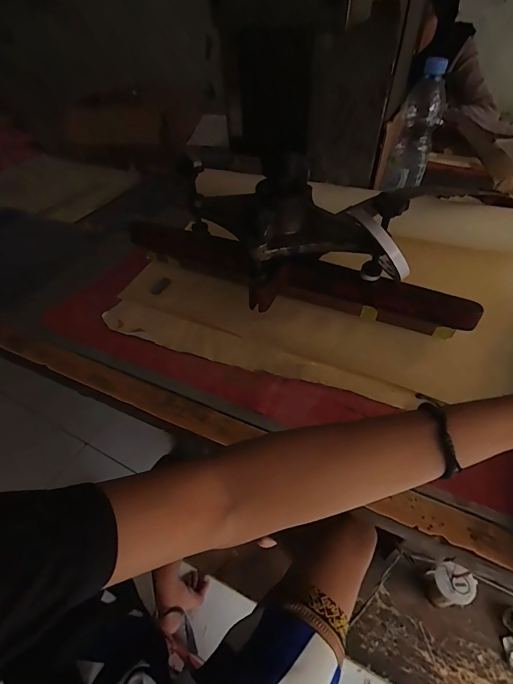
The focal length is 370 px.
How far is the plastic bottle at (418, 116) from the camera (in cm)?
63.6
